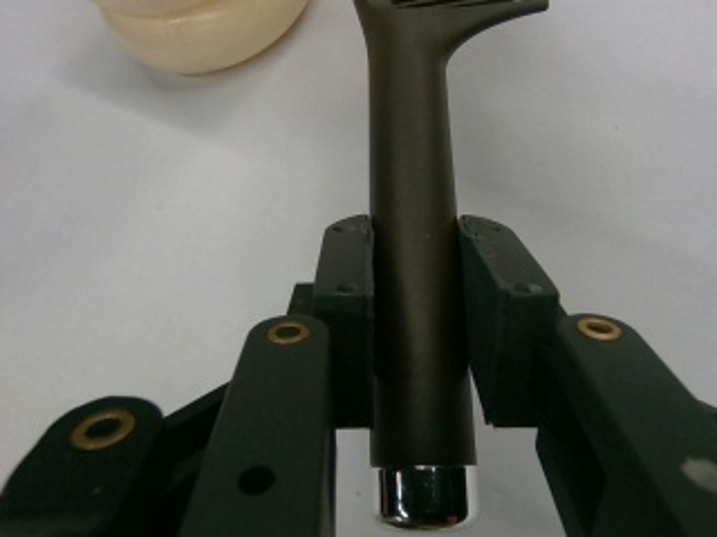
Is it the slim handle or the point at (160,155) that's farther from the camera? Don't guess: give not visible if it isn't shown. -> the point at (160,155)
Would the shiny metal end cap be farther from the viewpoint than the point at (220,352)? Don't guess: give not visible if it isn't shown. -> no
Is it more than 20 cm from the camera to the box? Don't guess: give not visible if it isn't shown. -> not visible
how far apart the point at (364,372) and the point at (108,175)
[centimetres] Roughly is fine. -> 19 cm
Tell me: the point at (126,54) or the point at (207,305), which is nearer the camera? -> the point at (207,305)
